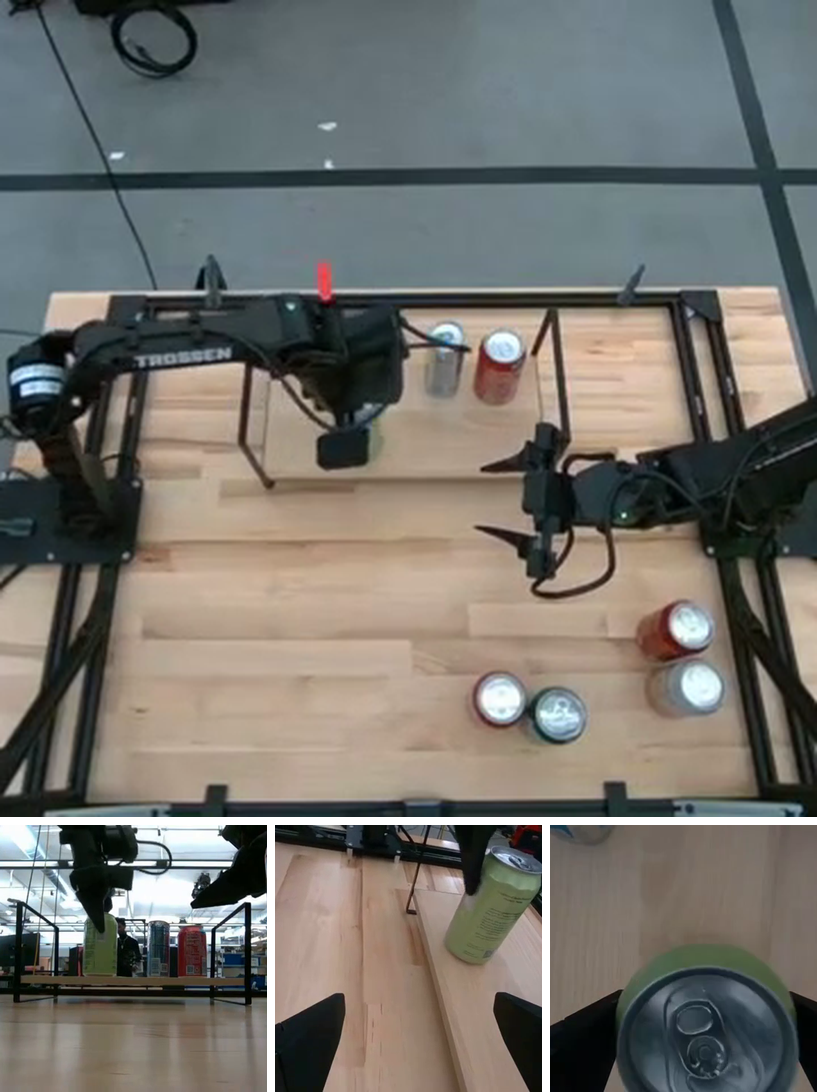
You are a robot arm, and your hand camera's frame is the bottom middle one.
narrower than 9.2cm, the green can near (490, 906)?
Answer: Yes.
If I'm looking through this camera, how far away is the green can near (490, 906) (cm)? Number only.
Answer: 23.9
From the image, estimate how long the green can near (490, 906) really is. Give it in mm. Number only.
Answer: 128
